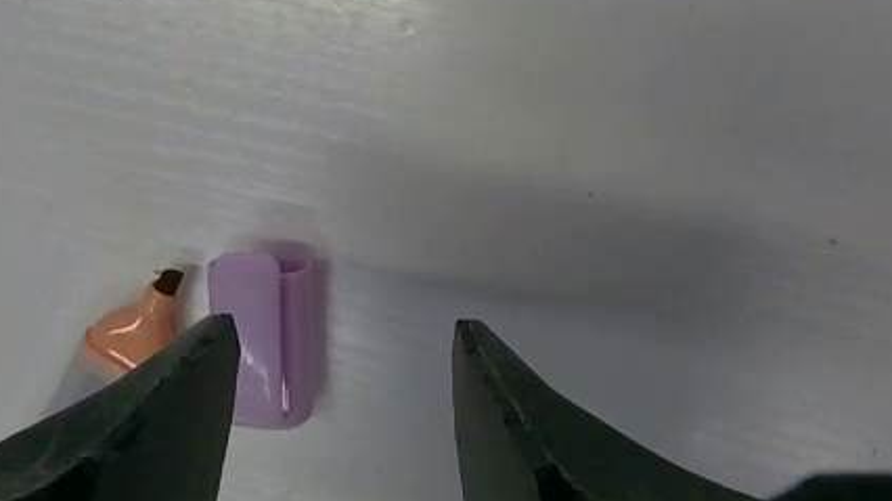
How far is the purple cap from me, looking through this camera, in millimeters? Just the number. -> 179
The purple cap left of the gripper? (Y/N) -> Y
